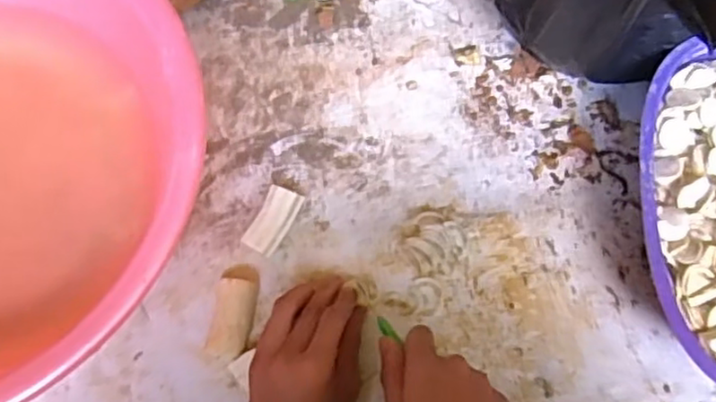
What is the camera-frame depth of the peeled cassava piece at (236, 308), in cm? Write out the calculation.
Opposite edges: (242, 265), (224, 362)
True size parallel to the image plane ≈ 7.9 cm
Size in the image = √((242 - 224)² + (362 - 265)²) = 99 px
Focal length ≈ 670 px
Depth = focal length × true size / size in the image = 670 × 7.9 / 99 = 53.5 cm
